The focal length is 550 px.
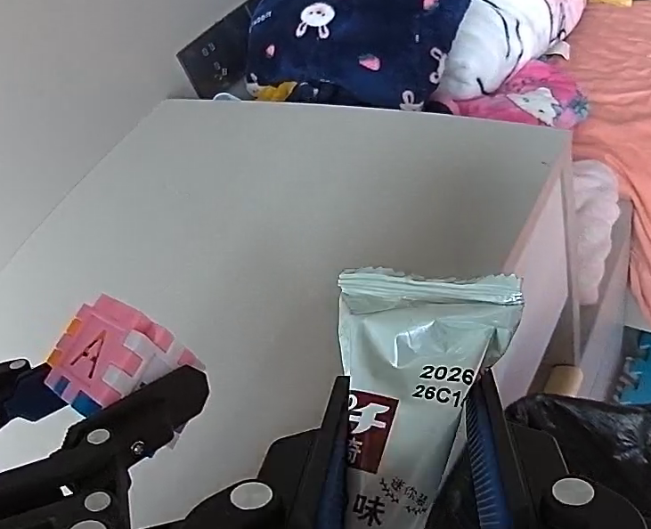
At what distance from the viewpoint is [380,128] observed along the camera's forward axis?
0.423 meters

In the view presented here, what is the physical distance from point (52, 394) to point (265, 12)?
0.591m

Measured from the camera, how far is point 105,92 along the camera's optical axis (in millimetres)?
580

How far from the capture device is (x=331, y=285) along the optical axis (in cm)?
33.3

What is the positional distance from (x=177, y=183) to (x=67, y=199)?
6.86 inches

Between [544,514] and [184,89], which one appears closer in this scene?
[544,514]

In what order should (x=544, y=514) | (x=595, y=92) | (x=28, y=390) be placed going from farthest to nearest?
(x=595, y=92) → (x=28, y=390) → (x=544, y=514)

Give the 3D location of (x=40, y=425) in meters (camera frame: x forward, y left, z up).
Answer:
(0.350, 0.213, -0.116)

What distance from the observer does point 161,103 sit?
0.636 meters

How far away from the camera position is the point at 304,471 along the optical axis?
0.286 ft

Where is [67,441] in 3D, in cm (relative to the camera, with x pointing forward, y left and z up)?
(14.0, 7.6, -5.0)

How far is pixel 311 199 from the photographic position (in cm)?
39.4

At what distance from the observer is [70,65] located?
53.6 centimetres

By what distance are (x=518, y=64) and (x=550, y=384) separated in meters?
0.457

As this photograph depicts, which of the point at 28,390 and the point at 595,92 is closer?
the point at 28,390

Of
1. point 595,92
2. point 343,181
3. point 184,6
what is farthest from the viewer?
point 595,92

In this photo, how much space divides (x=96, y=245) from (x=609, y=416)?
0.440 metres

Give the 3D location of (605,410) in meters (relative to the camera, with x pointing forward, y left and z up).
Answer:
(0.298, -0.171, -0.093)

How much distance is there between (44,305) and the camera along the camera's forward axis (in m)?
0.446

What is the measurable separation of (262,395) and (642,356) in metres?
0.915

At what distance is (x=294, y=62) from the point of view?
0.609 metres

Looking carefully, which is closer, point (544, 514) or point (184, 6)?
point (544, 514)
